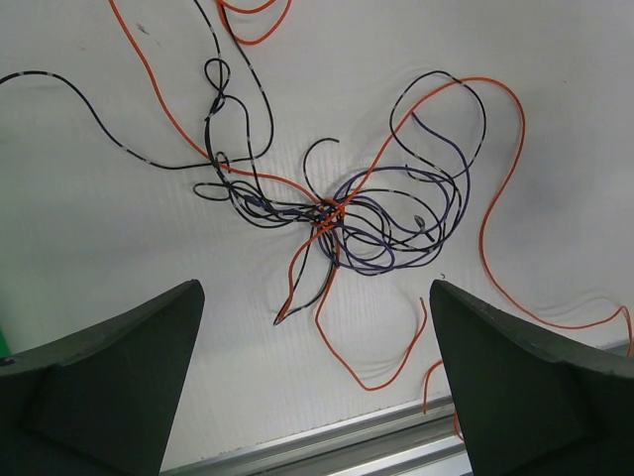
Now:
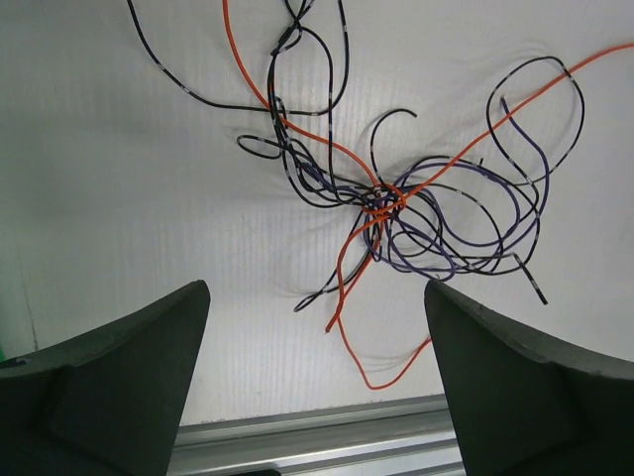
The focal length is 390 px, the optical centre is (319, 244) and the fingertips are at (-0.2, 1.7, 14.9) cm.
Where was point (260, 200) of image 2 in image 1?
[226, 237]
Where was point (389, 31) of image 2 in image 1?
[298, 82]
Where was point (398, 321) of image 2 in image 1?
[379, 323]
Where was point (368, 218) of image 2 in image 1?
[318, 231]
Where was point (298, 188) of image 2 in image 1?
[246, 216]
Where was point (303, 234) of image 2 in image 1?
[270, 258]
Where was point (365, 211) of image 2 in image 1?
[314, 226]
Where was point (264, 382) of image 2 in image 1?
[269, 403]
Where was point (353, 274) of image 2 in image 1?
[323, 286]
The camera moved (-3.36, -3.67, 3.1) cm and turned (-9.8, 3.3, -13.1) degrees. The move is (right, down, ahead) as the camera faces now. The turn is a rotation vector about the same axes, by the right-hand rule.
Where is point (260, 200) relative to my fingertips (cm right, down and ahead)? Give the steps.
In image 1: (226, 237)
Lens distortion: small
Without the rotation = (226, 237) rotated by (9.8, -3.3, 13.1) degrees = (212, 145)
Disparity in y = 145 - 200 = -55 px
Pixels from centre = 145 - 244 = -99 px
Depth = (focal length * move down - pixels from centre * move ahead) / disparity = (390 * (-3.67) - (-99) * 3.1) / (-55) = (-1431.3 - (-306.9)) / (-55) = -1124.4 / (-55) = 20.4 cm
Right of the camera = (x - centre x) * depth / focal length = (260 - 319) * 20.4 / 390 = -3.1 cm
Down from the camera = (y - centre y) * depth / focal length = (200 - 244) * 20.4 / 390 = -2.3 cm
Offset = (right, down, depth) - fingertips = (-3.1, -2.3, 20.4) - (-0.2, 1.7, 14.9) = (-2.9, -4.0, 5.5) cm
Between the fingers? no
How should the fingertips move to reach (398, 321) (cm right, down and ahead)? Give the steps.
In image 1: (379, 323)
Lens distortion: small
Without the rotation = (379, 323) rotated by (9.8, -3.3, 13.1) degrees = (344, 264)
Disparity in y = 264 - 321 = -57 px
Pixels from centre = 264 - 244 = 20 px
Depth = (focal length * move down - pixels from centre * move ahead) / disparity = (390 * (-3.67) - 20 * 3.1) / (-57) = (-1431.3 - 62) / (-57) = -1493.3 / (-57) = 26.2 cm
Right of the camera = (x - centre x) * depth / focal length = (398 - 319) * 26.2 / 390 = 5.3 cm
Down from the camera = (y - centre y) * depth / focal length = (321 - 244) * 26.2 / 390 = 5.2 cm
Offset = (right, down, depth) - fingertips = (5.3, 5.2, 26.2) - (-0.2, 1.7, 14.9) = (5.5, 3.5, 11.3) cm
Between the fingers? no
